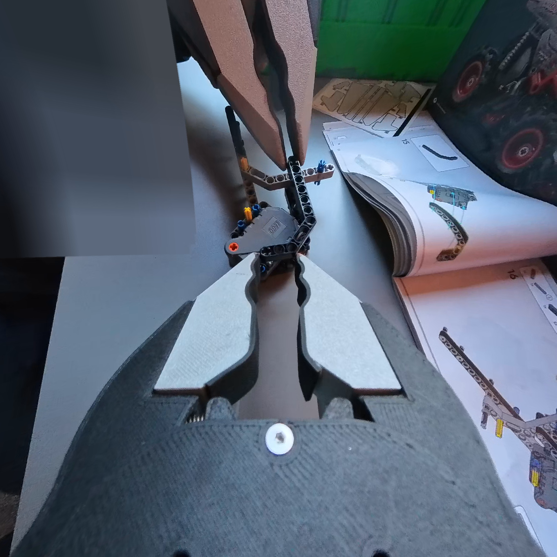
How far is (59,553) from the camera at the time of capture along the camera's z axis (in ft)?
0.119

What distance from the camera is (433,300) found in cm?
17.6

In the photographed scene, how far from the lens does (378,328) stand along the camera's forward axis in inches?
3.28

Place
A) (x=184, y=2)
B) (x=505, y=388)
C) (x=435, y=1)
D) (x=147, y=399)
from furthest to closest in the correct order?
1. (x=435, y=1)
2. (x=505, y=388)
3. (x=184, y=2)
4. (x=147, y=399)

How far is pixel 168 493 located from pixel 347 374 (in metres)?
0.048

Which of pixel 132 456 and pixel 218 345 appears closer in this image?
pixel 132 456

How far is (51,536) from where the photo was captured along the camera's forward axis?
1.59 inches

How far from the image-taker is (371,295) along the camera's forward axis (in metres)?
0.179

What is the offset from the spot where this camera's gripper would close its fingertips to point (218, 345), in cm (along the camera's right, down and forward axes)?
(-1.9, 3.6, -7.6)

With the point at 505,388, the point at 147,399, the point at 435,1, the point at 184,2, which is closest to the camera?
the point at 147,399

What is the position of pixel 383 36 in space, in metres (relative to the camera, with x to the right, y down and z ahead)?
(0.109, -0.253, 0.244)

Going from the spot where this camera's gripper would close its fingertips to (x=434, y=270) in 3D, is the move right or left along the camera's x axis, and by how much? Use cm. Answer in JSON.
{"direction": "right", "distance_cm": 11.1}

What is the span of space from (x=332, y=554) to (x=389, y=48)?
38.1cm

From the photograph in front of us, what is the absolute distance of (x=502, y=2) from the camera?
0.594ft

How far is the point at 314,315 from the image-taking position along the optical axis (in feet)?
0.292

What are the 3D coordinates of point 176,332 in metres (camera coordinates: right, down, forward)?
(-0.035, 0.019, 0.080)

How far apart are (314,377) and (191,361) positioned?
0.038m

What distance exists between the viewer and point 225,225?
201 millimetres

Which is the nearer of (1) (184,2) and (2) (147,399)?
(2) (147,399)

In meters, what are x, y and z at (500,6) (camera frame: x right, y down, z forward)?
(0.174, -0.213, 0.183)

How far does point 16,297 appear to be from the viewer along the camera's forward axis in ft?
0.573

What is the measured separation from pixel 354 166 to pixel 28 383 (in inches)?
12.51

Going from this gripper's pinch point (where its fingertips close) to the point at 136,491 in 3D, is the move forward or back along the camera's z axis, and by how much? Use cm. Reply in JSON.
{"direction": "back", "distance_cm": 11.0}

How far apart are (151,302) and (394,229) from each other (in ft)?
0.611

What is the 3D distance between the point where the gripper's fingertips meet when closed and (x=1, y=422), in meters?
0.219

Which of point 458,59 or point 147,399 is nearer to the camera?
point 147,399

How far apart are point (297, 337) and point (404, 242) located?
0.119 meters
